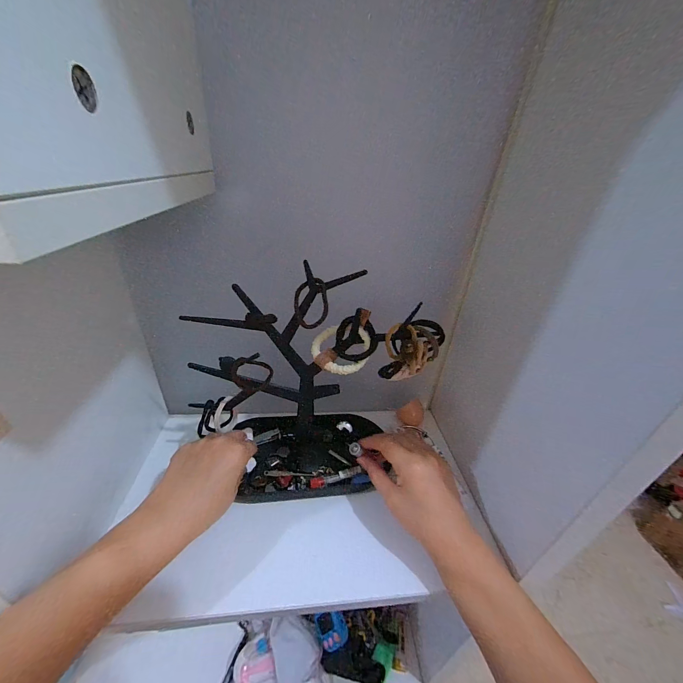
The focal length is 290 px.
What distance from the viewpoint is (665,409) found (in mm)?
176

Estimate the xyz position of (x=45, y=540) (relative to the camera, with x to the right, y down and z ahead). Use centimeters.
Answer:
(-23.8, 16.1, 23.7)

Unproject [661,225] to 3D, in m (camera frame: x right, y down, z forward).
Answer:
(0.228, -0.083, 0.210)

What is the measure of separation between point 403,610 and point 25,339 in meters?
0.739

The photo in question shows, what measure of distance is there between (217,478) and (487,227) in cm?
40.0

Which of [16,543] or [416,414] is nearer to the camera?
[16,543]

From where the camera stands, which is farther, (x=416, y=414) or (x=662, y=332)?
(x=416, y=414)

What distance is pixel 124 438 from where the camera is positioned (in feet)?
1.114

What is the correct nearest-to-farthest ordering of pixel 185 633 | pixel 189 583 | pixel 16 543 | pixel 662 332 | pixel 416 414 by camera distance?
pixel 662 332
pixel 16 543
pixel 189 583
pixel 416 414
pixel 185 633

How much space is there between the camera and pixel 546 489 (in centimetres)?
26.1

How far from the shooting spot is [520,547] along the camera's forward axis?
0.946 feet

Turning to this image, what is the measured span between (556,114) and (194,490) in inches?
18.79

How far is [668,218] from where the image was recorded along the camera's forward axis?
0.680 ft

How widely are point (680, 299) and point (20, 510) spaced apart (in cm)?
47.7

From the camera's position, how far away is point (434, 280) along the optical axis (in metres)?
0.425

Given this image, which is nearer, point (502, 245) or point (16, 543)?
point (16, 543)

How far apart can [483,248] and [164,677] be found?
32.88 inches

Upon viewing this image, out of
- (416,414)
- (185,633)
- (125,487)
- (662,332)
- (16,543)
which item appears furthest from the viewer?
(185,633)

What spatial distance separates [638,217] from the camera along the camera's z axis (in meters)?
0.224

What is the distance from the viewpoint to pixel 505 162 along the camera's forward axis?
1.060 ft

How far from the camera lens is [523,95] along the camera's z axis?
11.46 inches

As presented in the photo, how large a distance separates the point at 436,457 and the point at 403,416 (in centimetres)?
15.9

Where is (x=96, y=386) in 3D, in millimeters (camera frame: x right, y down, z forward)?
(-247, 45, 297)
